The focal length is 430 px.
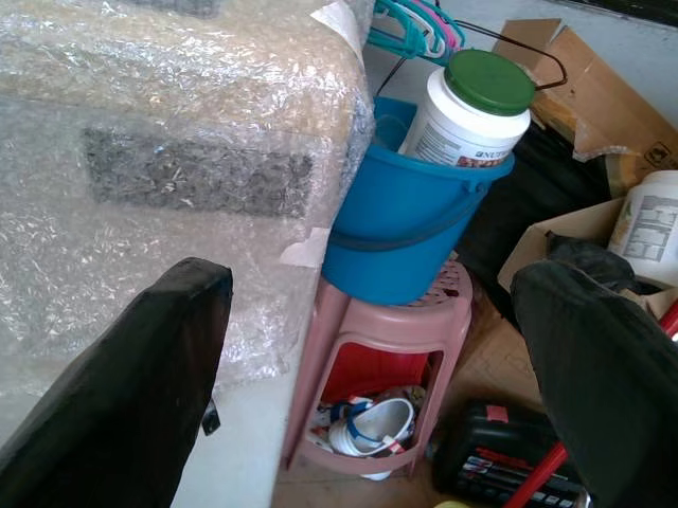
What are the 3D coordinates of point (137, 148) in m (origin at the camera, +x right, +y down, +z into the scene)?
(-0.142, -0.069, 0.293)

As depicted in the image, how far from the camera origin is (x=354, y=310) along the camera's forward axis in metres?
0.725

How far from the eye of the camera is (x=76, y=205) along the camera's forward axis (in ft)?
0.986

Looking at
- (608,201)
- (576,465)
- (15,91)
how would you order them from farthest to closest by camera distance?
(608,201), (15,91), (576,465)

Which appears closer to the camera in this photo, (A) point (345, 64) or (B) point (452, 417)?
(A) point (345, 64)

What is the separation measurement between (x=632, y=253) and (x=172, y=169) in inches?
28.14

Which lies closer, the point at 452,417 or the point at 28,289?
the point at 28,289

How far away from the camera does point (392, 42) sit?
1.977ft

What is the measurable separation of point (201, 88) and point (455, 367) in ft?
2.538

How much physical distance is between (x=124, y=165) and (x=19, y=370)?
8.09 inches

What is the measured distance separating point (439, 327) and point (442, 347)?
47 millimetres

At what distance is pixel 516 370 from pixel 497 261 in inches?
8.99

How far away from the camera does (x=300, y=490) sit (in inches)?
33.20

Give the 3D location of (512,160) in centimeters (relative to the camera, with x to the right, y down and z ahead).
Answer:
(23.8, -12.3, 59.7)

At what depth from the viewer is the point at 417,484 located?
89.2 centimetres

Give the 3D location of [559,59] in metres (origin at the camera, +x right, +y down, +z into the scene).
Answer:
(0.347, -0.302, 0.680)

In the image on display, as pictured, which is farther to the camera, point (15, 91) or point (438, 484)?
point (438, 484)

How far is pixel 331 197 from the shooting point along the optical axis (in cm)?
35.5

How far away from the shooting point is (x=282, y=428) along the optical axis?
1.697 ft

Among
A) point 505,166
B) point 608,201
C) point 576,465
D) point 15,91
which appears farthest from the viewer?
point 608,201

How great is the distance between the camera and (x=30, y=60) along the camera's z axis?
26.7cm

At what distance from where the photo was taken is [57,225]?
30.4 centimetres

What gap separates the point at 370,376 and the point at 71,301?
66.2cm
